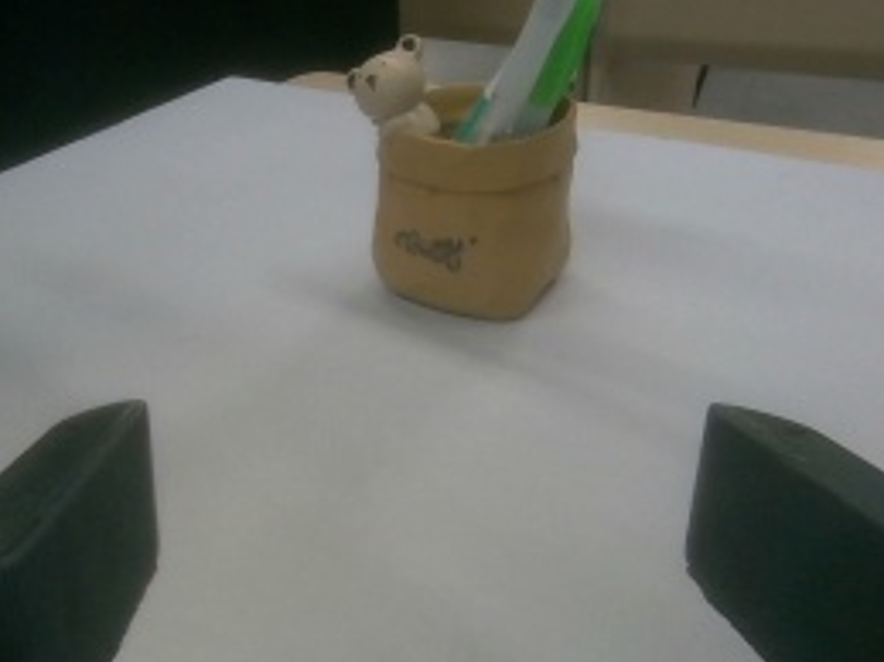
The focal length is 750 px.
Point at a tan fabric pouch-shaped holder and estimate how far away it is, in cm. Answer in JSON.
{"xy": [472, 209], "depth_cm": 27.9}
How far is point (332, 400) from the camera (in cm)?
28.2
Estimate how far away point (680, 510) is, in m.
0.221
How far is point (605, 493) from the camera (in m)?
0.230
